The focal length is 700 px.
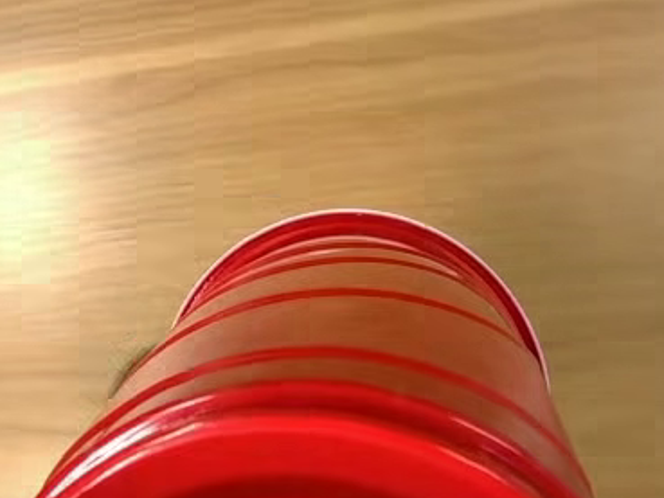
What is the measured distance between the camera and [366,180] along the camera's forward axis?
1.030 ft

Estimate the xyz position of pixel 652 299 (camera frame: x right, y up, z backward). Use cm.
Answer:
(13.3, -2.1, -29.5)

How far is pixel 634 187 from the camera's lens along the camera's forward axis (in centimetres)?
30.7

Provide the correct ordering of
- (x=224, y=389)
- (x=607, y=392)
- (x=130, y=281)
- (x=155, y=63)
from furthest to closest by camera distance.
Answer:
1. (x=155, y=63)
2. (x=130, y=281)
3. (x=607, y=392)
4. (x=224, y=389)

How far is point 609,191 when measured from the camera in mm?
307

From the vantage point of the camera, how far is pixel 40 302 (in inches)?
12.12

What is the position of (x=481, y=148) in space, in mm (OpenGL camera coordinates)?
(65, 44, -315)

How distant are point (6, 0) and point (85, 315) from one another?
0.541ft

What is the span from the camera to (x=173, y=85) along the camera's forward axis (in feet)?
1.084

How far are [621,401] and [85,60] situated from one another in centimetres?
28.5

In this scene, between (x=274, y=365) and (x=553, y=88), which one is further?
(x=553, y=88)

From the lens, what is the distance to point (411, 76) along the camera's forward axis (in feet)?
1.066

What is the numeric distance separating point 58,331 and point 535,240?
212mm

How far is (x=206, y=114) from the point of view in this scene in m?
0.326

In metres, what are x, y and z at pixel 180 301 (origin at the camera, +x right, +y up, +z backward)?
(-0.066, -0.023, -0.304)

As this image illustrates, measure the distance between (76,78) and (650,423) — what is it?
0.297 meters

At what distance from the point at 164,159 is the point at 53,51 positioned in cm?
8.1

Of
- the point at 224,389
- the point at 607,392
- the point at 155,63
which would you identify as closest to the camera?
the point at 224,389

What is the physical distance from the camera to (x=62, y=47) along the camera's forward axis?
33.8 cm

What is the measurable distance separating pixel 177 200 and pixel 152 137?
3.3 cm

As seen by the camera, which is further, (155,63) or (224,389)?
(155,63)

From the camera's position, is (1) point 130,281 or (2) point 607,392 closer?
(2) point 607,392

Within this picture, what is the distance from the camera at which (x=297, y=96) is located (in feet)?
1.068
